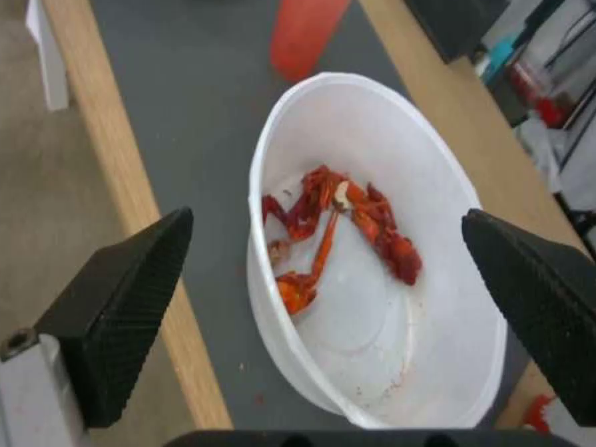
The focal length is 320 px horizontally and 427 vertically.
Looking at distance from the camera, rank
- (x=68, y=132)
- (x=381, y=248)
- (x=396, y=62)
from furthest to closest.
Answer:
1. (x=68, y=132)
2. (x=396, y=62)
3. (x=381, y=248)

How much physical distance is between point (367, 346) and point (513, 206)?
38.5cm

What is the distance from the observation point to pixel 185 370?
24.3cm

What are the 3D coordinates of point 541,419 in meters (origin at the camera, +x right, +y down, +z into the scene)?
(0.270, 0.163, 0.354)

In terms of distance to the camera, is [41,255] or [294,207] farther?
[41,255]

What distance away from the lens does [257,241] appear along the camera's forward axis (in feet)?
0.659

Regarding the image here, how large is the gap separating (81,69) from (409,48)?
19.53 inches

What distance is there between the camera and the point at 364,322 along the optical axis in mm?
316

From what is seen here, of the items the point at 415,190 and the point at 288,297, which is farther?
the point at 415,190

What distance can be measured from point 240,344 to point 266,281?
0.299 feet

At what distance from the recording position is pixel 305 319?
11.50 inches

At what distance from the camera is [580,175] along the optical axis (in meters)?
1.976

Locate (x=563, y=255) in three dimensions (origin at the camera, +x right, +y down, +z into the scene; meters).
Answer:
(0.074, 0.007, 0.088)

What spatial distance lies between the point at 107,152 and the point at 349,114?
0.219 metres

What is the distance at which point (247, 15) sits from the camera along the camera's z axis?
40.8cm

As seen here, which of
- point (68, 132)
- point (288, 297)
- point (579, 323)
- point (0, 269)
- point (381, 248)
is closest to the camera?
point (579, 323)

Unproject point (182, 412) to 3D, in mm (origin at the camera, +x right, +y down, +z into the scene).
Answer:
(-335, 412, 941)

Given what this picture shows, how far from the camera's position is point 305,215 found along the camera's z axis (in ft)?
1.031

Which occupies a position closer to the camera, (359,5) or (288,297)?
(288,297)

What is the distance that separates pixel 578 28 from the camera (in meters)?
1.306

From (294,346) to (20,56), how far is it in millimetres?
1372

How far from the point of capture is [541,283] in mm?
84

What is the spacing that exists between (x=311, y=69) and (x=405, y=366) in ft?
0.893
